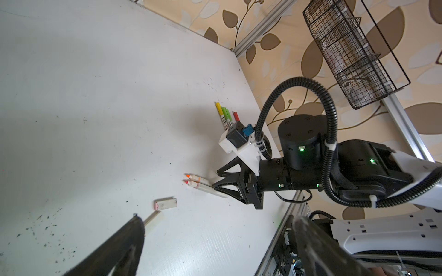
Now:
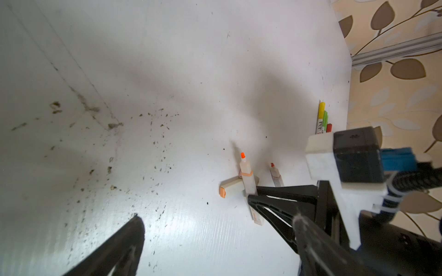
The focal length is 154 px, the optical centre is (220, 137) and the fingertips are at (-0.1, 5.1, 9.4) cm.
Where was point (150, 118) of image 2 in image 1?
[30, 230]
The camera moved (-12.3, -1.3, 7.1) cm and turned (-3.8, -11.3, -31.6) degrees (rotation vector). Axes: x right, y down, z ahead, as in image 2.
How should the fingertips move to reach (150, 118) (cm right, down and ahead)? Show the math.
In image 1: (30, 230)
Lens distortion: small
Corrected for the turn = (30, 230) rotated by (3.8, 11.3, 31.6) degrees = (81, 119)
Shift in x = 81 - 150 = -69 px
Pixels from centre = 81 - 220 = -139 px
Depth = (focal length · move right - pixels from centre · move ahead) / shift = (154 · (-12.3) - (-139) · 7.1) / (-69) = (-1894.2 - (-986.9)) / (-69) = -907.3 / (-69) = 13.1 cm
Right of the camera = (x - centre x) · depth / focal length = (150 - 220) · 13.1 / 154 = -6.0 cm
Down from the camera = (y - centre y) · depth / focal length = (118 - 137) · 13.1 / 154 = -1.6 cm
From the fingertips = (right, down, depth) - fingertips = (-6.0, -1.6, 13.1) - (-0.1, 5.1, 9.4) = (-5.9, -6.7, 3.7) cm
Would the fingertips close on that exact spot? no
